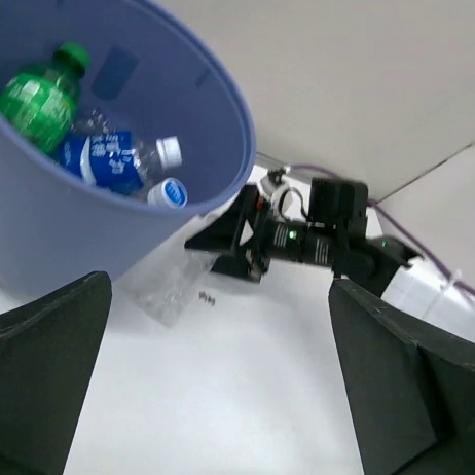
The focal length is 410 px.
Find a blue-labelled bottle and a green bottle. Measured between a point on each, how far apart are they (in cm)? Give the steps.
Blue-labelled bottle: at (112, 161), depth: about 37.5 cm
Green bottle: at (39, 101), depth: about 33.0 cm
Difference in the image plane: about 6.3 cm
Depth difference = 37.5 - 33.0 = 4.5 cm
Distance = sqrt(difference in the image plane^2 + depth difference^2) = sqrt(6.3^2 + 4.5^2) = 7.7 cm
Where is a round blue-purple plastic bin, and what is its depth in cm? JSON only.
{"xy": [36, 228], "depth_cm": 30.2}
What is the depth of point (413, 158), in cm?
95.3
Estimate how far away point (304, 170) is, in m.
0.94
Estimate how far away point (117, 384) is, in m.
0.47
